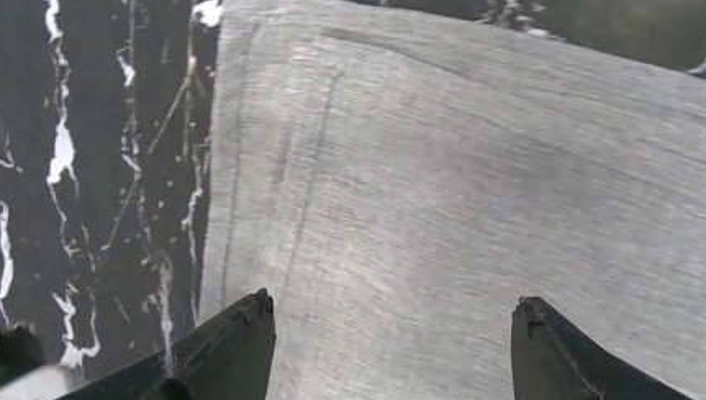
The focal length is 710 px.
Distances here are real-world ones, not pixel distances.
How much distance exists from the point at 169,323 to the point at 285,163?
96mm

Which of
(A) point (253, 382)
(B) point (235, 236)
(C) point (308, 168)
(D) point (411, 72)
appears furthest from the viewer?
(B) point (235, 236)

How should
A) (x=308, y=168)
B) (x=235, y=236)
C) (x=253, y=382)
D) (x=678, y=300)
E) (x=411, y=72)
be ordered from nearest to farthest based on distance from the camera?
(x=253, y=382)
(x=678, y=300)
(x=411, y=72)
(x=308, y=168)
(x=235, y=236)

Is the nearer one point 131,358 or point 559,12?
point 559,12

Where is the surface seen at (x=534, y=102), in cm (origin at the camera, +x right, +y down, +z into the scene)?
(5.6, -3.0, 21.6)

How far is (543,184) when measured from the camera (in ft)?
0.721

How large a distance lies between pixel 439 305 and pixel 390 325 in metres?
0.021

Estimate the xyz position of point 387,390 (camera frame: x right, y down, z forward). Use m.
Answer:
(0.013, 0.071, 0.260)

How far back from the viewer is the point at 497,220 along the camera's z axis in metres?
0.228

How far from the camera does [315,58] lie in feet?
0.805

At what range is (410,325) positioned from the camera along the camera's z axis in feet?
0.820

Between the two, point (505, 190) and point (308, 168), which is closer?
point (505, 190)

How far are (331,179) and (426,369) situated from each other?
76 mm

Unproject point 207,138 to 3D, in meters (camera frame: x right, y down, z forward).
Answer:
(-0.055, -0.023, 0.277)

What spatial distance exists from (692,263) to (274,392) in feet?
0.541

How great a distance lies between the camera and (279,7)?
24.4cm

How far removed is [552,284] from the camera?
224 millimetres

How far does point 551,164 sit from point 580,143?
11mm

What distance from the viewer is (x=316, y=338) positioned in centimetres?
26.9

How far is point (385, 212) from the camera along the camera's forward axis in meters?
0.246

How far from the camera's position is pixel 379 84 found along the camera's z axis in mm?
238

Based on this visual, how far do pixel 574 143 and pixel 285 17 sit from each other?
4.10 inches

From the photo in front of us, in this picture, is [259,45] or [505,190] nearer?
[505,190]
